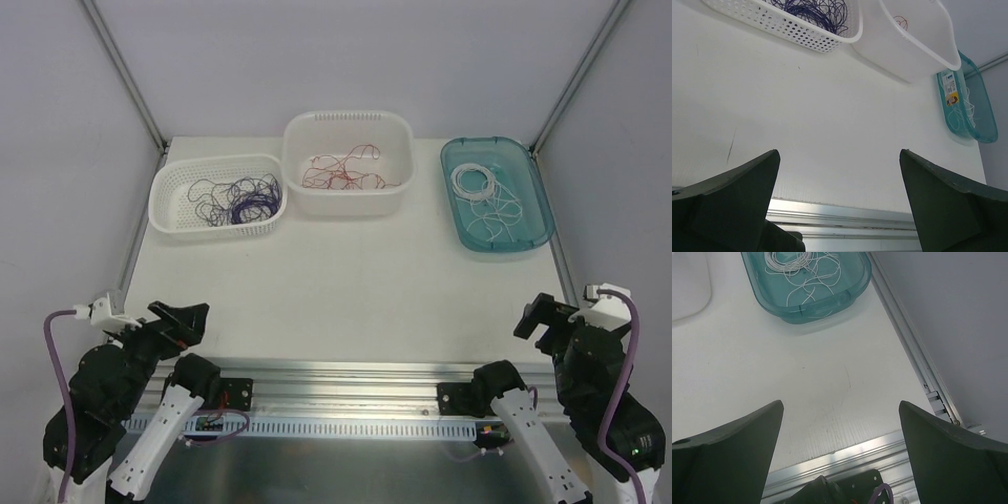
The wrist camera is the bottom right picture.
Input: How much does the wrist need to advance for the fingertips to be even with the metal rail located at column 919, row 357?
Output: Roughly 25.0cm
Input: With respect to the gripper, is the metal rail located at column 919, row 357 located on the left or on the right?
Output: Right
